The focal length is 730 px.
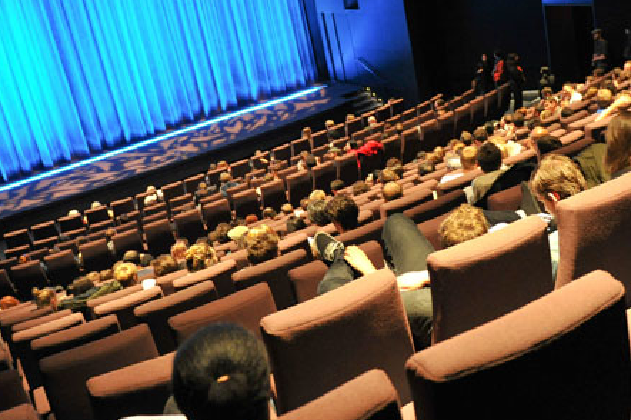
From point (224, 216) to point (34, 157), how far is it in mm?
9115

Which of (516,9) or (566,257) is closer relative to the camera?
(566,257)

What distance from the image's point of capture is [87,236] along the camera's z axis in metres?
10.1

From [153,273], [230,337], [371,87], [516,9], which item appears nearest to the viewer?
[230,337]

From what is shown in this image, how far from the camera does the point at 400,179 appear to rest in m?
7.39

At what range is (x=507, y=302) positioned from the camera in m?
2.07

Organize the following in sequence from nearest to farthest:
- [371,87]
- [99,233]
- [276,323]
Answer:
[276,323] → [99,233] → [371,87]

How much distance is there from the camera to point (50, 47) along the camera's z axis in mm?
16634

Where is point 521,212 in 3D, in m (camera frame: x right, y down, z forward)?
(0.93, 0.01, 3.22)

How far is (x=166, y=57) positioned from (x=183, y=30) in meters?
0.80

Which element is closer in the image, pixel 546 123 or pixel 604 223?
pixel 604 223

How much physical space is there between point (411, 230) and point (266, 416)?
164 centimetres

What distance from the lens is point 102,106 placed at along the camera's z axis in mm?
17308

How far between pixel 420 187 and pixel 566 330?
4.03m

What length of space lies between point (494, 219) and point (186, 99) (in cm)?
1568

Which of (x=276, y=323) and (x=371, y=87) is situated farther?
(x=371, y=87)

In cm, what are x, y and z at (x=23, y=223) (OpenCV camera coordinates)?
(-519, 22, 1352)

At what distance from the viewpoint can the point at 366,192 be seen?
704cm

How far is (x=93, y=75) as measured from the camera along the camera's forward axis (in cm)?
1717

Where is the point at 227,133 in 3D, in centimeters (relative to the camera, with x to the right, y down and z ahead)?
(-189, -167, 1592)

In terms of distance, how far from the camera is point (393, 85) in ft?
51.5

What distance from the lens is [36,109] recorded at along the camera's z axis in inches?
650

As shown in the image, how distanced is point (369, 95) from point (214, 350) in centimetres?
1530
